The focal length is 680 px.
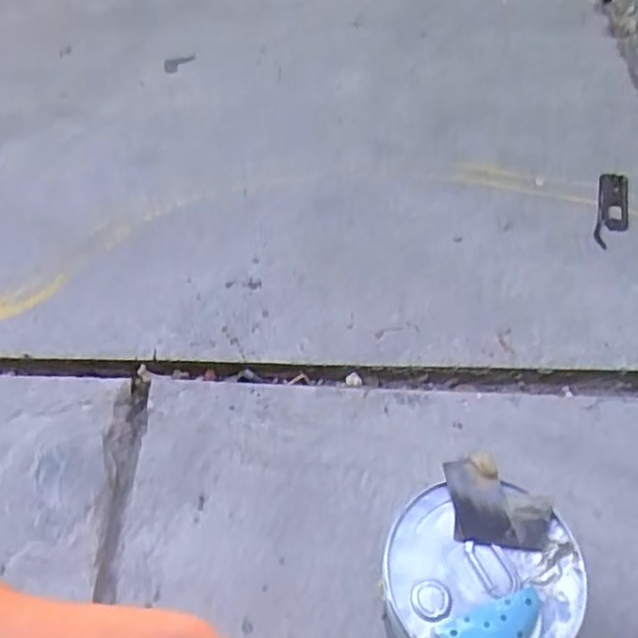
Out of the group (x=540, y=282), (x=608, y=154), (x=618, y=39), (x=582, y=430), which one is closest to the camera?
(x=582, y=430)

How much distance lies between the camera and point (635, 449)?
1.403 metres

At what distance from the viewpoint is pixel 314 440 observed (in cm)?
141.9

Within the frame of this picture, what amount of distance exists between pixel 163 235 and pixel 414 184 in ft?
2.185

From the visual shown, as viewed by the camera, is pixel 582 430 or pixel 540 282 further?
pixel 540 282

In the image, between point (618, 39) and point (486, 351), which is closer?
point (486, 351)

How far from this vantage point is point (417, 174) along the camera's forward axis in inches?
71.21

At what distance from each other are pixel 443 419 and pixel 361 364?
0.215 metres

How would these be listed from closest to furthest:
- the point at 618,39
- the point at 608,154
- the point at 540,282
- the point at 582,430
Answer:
the point at 582,430 < the point at 540,282 < the point at 608,154 < the point at 618,39

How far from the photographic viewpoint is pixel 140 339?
5.130ft

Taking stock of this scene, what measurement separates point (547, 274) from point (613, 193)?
0.314 metres

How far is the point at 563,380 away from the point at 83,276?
1.136m

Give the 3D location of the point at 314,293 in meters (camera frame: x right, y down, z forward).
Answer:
(-0.012, -0.060, 1.575)

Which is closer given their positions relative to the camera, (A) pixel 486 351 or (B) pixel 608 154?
(A) pixel 486 351

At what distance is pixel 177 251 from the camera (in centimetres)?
165.3

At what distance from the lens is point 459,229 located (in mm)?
1677

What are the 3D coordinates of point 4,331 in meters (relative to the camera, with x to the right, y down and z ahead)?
(-0.734, 0.029, 1.590)

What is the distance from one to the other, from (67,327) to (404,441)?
0.822 meters

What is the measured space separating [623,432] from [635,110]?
956mm

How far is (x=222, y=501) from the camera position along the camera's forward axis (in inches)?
53.17

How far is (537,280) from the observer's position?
5.256 feet

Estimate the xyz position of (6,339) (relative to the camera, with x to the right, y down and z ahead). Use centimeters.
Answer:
(-72.9, 4.8, 158.9)

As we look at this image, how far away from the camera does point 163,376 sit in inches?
60.44
